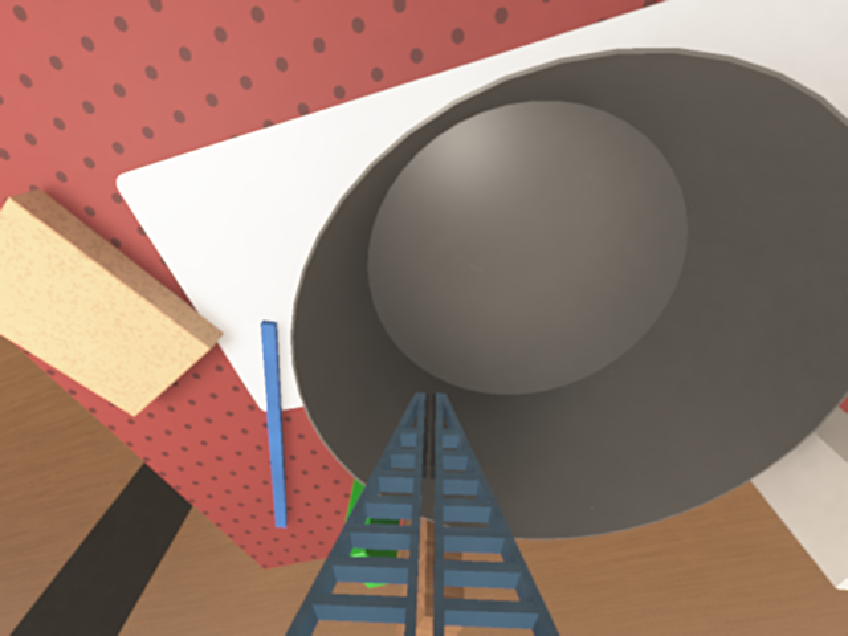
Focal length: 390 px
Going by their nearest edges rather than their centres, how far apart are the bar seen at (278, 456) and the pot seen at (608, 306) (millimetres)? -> 74
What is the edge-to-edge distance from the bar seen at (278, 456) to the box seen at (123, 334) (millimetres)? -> 30
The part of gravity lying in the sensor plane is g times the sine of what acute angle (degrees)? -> 31
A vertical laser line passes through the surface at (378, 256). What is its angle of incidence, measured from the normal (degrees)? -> 0
